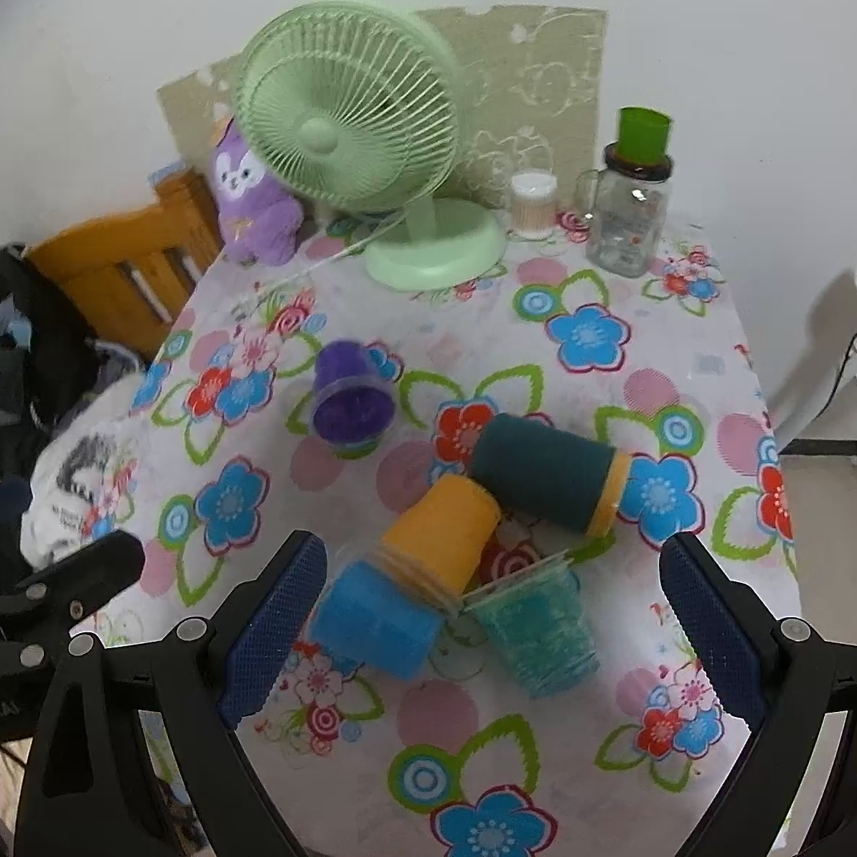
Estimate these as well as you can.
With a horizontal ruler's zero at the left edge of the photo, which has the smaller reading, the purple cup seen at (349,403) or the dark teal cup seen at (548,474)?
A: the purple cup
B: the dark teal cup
A: the purple cup
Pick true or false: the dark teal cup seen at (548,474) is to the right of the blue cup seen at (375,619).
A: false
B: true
B: true
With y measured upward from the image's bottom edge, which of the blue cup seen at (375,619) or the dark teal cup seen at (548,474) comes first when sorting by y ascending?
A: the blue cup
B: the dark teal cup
A: the blue cup
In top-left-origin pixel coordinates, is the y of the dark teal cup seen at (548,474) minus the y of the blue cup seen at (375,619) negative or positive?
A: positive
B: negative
B: negative
